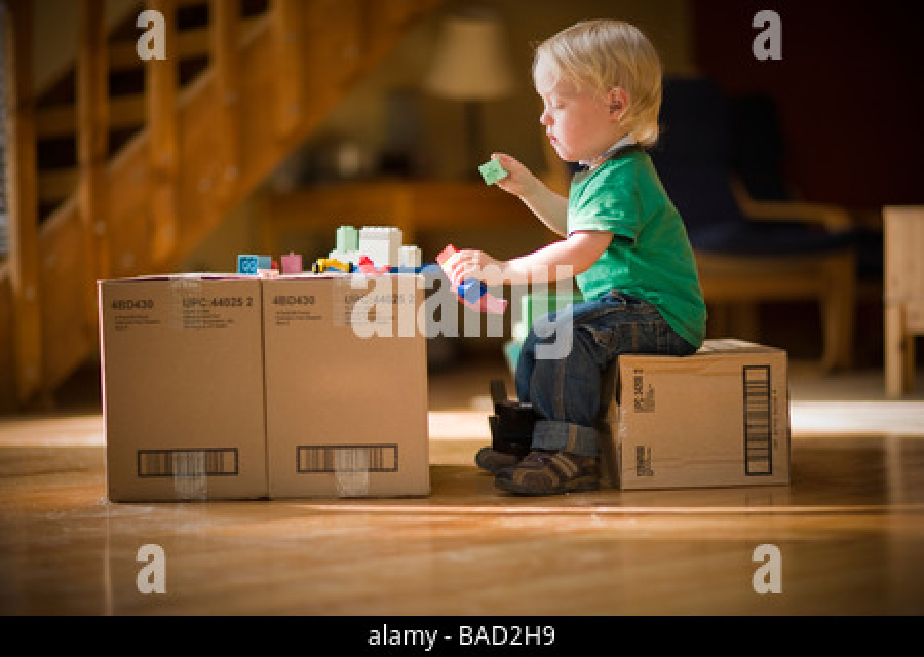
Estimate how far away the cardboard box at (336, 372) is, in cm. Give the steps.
Endpoints: (346, 276), (346, 497)
Actual span: about 37.0 cm
Apparent span = 497 - 276 = 221 px
Focal length: about 3090 px
Distance from the camera = focal length * actual span / apparent span = 3090 * 37.0 / 221 = 517.3 cm
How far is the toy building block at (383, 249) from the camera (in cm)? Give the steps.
Endpoints: (358, 245), (402, 245)
Actual span: about 7.5 cm
Apparent span = 402 - 358 = 44 px
Distance from the camera = focal length * actual span / apparent span = 3090 * 7.5 / 44 = 526.7 cm
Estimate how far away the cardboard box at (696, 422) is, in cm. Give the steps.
Endpoints: (603, 413), (790, 413)
Actual span: about 31.5 cm
Apparent span = 790 - 603 = 187 px
Distance from the camera = focal length * actual span / apparent span = 3090 * 31.5 / 187 = 520.5 cm
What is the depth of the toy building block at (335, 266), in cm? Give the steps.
Endpoints: (312, 265), (353, 265)
Actual span: about 7.0 cm
Apparent span = 353 - 312 = 41 px
Distance from the camera = focal length * actual span / apparent span = 3090 * 7.0 / 41 = 527.6 cm
